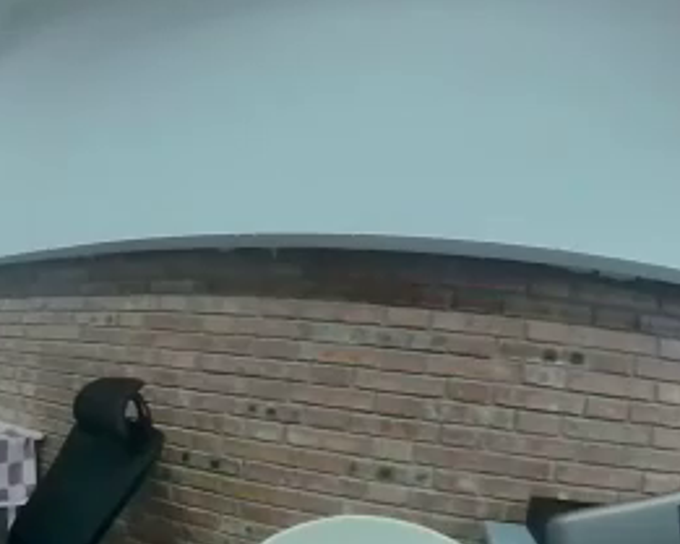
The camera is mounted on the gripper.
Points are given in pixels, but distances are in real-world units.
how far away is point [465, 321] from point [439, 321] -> approx. 6.7 centimetres
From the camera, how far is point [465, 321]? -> approx. 97.6 centimetres
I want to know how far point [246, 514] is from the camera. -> approx. 95.0 centimetres
